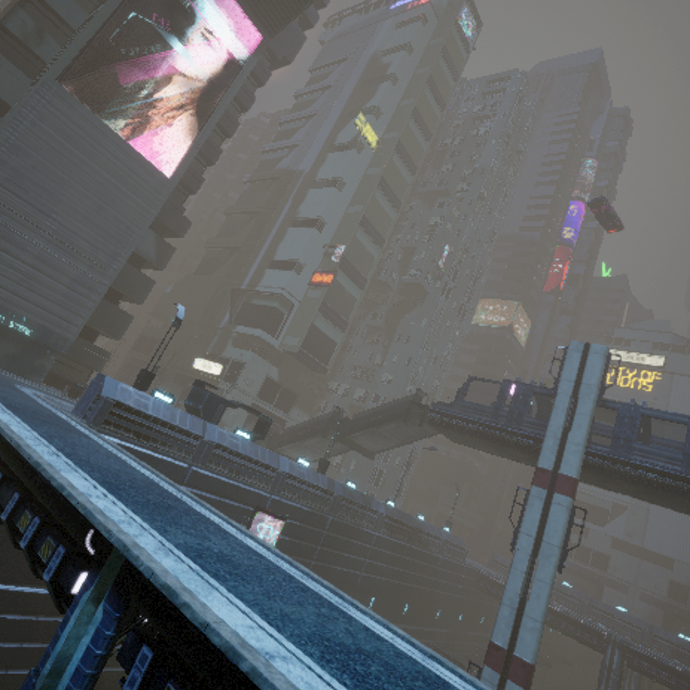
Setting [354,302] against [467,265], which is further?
[467,265]

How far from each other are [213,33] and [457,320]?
48.1m

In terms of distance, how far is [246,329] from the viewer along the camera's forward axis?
5223 cm

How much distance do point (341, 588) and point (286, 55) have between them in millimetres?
43507

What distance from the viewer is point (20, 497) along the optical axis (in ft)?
33.8

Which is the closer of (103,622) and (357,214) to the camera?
(103,622)

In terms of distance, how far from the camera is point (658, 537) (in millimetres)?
77561

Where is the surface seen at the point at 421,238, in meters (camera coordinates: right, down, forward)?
(11.21, -15.78, 68.43)

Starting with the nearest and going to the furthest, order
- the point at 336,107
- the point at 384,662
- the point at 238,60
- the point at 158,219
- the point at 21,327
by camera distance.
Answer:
the point at 384,662 < the point at 21,327 < the point at 158,219 < the point at 238,60 < the point at 336,107

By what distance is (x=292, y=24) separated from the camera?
40662mm

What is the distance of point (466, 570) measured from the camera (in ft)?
163

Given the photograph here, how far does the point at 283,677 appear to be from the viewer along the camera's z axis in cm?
503

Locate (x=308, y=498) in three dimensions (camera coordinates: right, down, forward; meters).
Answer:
(-2.32, 9.66, 31.36)

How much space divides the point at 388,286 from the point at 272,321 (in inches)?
933

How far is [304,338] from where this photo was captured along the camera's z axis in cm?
5118

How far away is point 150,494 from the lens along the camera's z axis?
11.3m

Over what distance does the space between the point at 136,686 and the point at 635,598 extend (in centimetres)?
9053

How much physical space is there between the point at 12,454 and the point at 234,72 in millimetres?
35192

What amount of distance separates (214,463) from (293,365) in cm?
2945

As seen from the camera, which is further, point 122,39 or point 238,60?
point 122,39

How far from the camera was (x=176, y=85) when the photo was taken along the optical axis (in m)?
49.8

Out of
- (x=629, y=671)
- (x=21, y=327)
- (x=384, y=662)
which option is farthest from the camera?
(x=629, y=671)

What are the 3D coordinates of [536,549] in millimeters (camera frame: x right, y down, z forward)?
(9927, 10476, 25663)
